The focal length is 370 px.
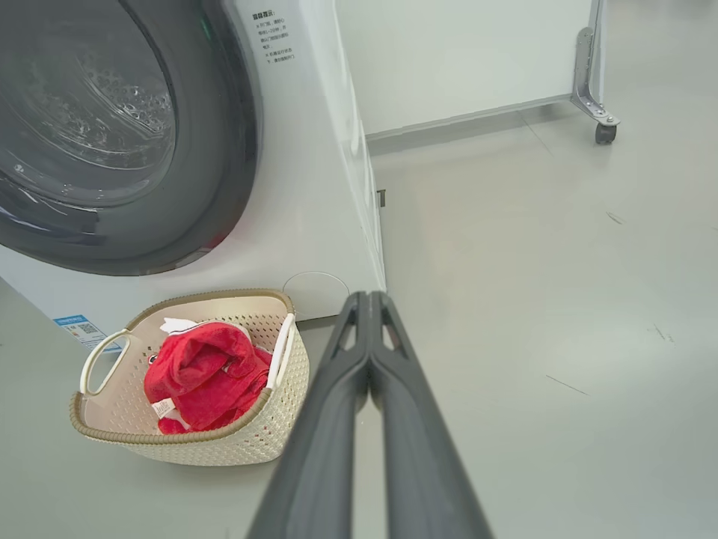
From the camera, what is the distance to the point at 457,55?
94.8 centimetres

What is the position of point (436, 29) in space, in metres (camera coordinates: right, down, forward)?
(0.185, -0.575, 0.913)

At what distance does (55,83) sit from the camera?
43.1 cm

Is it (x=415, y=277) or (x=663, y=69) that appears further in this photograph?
(x=663, y=69)

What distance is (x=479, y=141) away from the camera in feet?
3.570

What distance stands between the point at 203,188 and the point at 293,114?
138mm

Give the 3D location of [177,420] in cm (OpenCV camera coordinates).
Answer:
(-27.7, 22.9, 53.1)

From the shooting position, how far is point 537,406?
0.475 m

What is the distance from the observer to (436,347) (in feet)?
1.916

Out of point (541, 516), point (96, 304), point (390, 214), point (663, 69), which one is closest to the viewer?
point (541, 516)

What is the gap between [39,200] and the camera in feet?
1.598

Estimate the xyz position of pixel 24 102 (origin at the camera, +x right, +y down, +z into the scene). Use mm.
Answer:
(-418, -209, 448)

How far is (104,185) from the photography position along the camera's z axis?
49.6 cm

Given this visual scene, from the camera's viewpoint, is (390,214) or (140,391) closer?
(140,391)

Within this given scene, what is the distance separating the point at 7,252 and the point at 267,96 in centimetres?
48.6

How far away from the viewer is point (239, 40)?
36.7 cm

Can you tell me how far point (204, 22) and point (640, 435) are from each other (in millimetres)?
650

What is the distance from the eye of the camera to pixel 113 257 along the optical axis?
50.0 centimetres

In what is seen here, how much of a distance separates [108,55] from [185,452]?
0.478 m

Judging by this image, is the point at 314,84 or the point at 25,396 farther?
the point at 25,396

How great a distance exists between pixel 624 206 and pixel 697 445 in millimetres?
491

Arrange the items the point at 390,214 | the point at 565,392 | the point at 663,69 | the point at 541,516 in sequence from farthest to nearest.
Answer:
1. the point at 663,69
2. the point at 390,214
3. the point at 565,392
4. the point at 541,516

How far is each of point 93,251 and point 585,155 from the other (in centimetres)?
103.1
